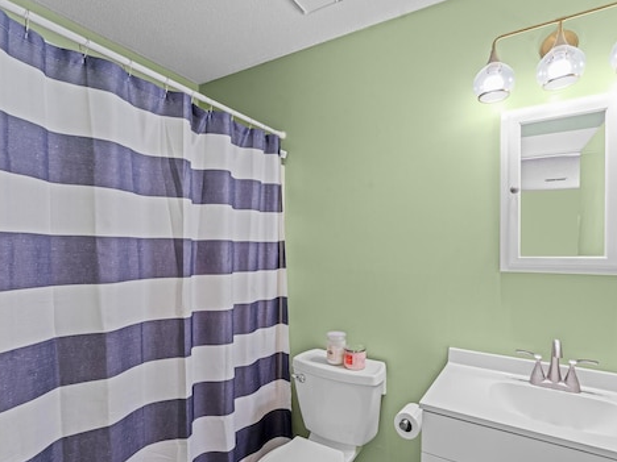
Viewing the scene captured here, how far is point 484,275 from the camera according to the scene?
4.20 ft

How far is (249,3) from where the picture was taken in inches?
60.0

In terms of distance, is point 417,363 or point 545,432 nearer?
point 545,432

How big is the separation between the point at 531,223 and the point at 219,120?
138cm

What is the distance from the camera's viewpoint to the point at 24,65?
1028mm

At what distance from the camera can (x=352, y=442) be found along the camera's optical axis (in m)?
1.43

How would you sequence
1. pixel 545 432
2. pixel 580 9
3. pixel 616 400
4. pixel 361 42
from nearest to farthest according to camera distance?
pixel 545 432 < pixel 616 400 < pixel 580 9 < pixel 361 42

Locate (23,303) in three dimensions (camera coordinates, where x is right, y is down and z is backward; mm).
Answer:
(-793, 209, -978)

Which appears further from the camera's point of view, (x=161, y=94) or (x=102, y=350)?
(x=161, y=94)

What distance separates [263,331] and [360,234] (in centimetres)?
73

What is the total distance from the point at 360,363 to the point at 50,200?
1.30 m

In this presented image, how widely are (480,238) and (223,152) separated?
1183 millimetres

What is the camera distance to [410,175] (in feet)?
4.87

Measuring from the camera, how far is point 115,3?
158 cm

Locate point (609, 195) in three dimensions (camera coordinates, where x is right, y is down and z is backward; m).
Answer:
(1.04, -0.12, -1.05)

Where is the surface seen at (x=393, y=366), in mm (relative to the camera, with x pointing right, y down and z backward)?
(408, 644, -1481)

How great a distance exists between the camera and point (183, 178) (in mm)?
1385

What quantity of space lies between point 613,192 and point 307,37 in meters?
1.52

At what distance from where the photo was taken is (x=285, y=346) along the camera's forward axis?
71.8 inches

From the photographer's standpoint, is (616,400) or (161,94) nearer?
(616,400)

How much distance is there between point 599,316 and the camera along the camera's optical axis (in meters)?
1.06

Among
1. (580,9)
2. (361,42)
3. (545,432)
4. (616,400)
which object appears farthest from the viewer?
(361,42)

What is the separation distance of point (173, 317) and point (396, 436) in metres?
1.15
